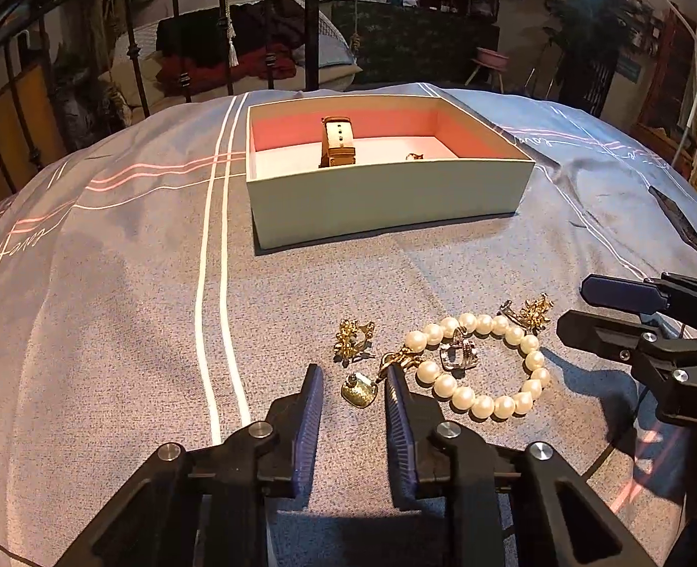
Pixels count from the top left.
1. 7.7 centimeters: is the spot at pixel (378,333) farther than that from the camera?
Yep
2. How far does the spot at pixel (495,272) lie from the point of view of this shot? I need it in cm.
17.0 centimeters
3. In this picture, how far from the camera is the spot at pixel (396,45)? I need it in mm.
1918 millimeters
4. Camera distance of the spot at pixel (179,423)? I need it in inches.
4.1 inches
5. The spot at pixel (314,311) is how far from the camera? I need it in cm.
14.9 centimeters
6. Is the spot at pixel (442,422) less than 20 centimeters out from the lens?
Yep
